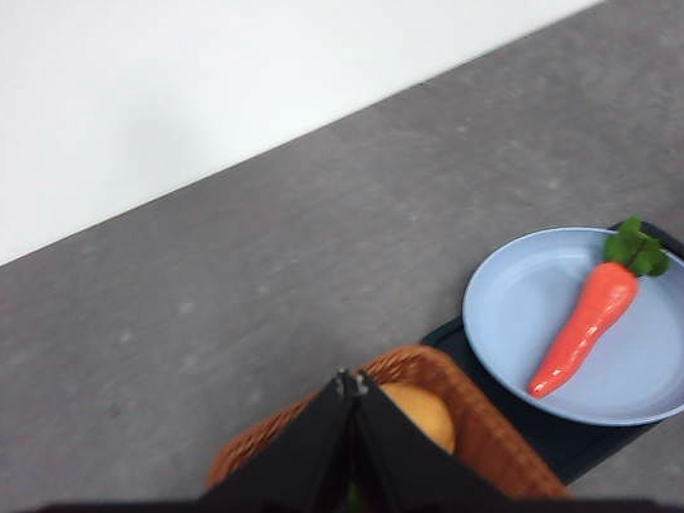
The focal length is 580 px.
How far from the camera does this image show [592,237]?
53.6 centimetres

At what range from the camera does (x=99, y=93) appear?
0.640m

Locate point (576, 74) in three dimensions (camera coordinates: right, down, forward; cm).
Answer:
(31.0, -24.1, 77.2)

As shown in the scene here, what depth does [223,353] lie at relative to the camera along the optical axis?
56.0 centimetres

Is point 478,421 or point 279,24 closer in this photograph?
point 478,421

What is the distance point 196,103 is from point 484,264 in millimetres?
395

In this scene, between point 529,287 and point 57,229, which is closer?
point 529,287

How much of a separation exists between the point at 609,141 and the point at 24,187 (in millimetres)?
666

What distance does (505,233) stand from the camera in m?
0.600

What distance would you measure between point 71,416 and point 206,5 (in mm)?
444

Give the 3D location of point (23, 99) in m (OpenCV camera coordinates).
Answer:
(-0.327, -0.161, 0.608)

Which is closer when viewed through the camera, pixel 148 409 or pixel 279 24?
pixel 148 409

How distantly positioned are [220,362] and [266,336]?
49 millimetres

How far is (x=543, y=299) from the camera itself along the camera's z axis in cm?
52.1

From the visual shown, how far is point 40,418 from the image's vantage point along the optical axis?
0.546 m

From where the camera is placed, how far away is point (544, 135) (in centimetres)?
69.7

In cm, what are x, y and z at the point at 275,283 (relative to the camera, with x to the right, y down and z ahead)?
(-7.0, 2.9, 61.4)

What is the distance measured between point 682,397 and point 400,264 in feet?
0.909

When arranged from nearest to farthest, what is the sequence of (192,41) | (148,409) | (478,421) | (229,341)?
1. (478,421)
2. (148,409)
3. (229,341)
4. (192,41)

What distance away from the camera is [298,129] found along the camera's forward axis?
0.785m

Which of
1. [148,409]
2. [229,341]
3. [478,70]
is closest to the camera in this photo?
[148,409]

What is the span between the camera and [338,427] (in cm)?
10.3

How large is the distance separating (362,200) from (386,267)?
115mm
